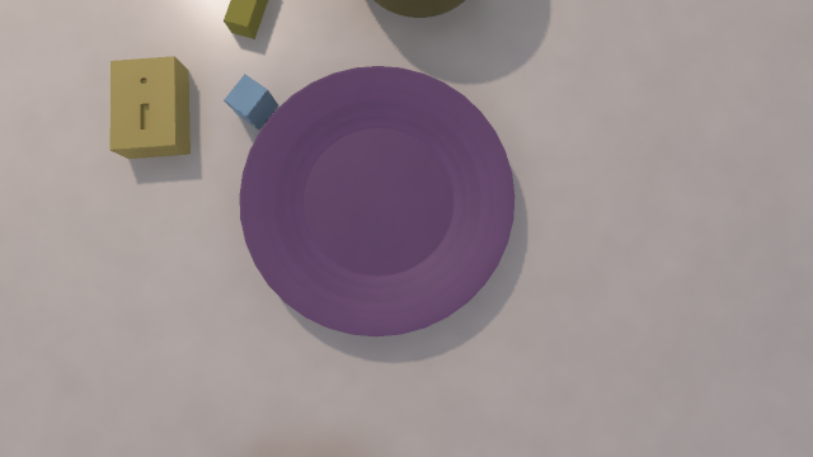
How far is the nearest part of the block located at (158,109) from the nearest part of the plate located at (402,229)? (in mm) 58 mm
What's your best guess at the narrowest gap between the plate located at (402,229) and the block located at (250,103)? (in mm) 11 mm
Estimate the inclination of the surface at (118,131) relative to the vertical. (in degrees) 90°
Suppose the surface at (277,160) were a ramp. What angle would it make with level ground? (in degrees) 25°
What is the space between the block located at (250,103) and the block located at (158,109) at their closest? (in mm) 42 mm
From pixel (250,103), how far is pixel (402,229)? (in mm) 160 mm
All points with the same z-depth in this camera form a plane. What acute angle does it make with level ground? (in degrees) 7°
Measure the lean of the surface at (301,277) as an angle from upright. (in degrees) 65°
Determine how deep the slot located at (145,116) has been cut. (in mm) 4 mm
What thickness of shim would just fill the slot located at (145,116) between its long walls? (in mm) 7 mm
